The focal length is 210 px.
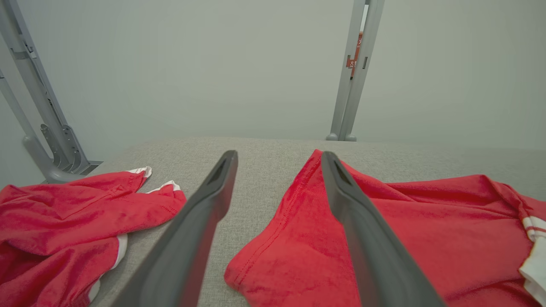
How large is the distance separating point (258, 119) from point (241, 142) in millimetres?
315

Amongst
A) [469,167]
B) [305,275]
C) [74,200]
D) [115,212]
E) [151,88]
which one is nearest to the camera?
[305,275]

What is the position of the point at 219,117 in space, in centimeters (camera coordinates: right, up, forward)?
(-18.2, 10.0, 71.9)

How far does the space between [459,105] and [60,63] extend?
1.31m

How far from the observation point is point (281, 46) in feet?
1.97

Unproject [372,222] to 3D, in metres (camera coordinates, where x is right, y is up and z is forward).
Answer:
(0.033, -0.025, 0.068)

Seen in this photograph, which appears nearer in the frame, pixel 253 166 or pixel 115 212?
pixel 115 212

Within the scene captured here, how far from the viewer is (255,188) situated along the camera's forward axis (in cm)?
28.8

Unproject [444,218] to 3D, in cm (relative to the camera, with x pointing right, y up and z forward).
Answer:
(17.7, -7.5, 20.7)

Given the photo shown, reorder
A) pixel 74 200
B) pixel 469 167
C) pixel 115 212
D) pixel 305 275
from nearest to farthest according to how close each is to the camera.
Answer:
pixel 305 275 → pixel 115 212 → pixel 74 200 → pixel 469 167

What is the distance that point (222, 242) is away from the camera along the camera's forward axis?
0.22 metres

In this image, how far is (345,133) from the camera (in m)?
0.74

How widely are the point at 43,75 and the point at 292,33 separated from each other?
2.701 ft

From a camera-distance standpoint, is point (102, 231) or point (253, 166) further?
point (253, 166)

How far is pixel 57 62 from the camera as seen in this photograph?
63.1cm

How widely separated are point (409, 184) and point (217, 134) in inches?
24.63

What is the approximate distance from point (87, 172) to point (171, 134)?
1.324ft

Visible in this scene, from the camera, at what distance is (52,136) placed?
76.2cm

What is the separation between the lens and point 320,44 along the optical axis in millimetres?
596

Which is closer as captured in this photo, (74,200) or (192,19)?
(74,200)

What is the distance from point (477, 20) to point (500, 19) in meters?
0.07

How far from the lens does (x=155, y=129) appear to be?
0.75m

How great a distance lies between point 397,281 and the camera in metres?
0.05
